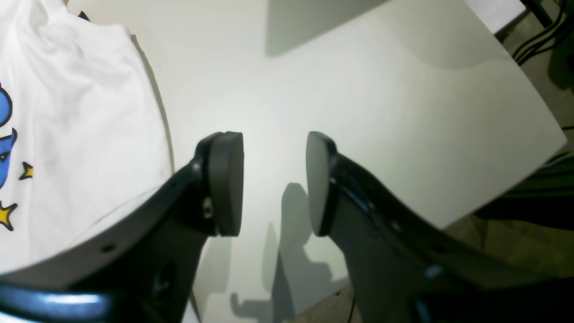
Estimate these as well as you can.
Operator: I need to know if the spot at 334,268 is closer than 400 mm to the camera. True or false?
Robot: true
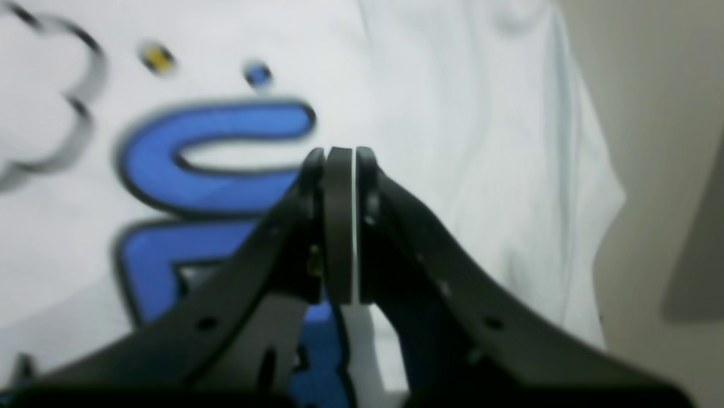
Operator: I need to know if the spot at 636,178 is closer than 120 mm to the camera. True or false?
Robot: false
